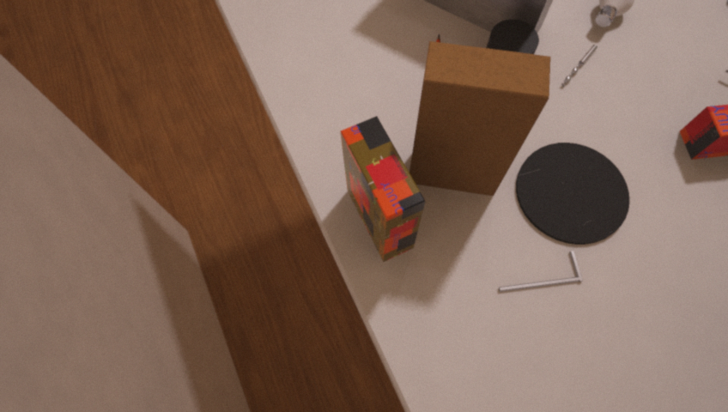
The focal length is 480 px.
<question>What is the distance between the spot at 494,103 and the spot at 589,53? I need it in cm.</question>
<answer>around 21.9 cm</answer>
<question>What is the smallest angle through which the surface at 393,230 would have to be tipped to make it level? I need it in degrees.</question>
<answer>around 90°</answer>
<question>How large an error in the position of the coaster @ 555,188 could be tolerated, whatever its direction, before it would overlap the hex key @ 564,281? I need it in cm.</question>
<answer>around 0.6 cm</answer>
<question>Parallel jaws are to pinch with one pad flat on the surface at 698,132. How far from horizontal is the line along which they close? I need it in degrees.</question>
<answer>around 0°</answer>
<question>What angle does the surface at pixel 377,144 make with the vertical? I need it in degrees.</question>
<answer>around 90°</answer>
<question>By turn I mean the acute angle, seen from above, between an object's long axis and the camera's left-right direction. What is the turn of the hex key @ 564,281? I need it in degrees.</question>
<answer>around 7°</answer>
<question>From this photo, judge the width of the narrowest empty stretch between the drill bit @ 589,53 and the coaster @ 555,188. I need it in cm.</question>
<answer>around 5.8 cm</answer>
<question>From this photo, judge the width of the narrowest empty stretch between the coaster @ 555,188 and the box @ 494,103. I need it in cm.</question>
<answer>around 1.7 cm</answer>
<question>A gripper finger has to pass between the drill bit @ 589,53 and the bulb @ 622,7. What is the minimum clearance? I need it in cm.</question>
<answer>around 1.8 cm</answer>
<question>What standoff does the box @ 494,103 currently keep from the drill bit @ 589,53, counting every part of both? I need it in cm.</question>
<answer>around 10.2 cm</answer>
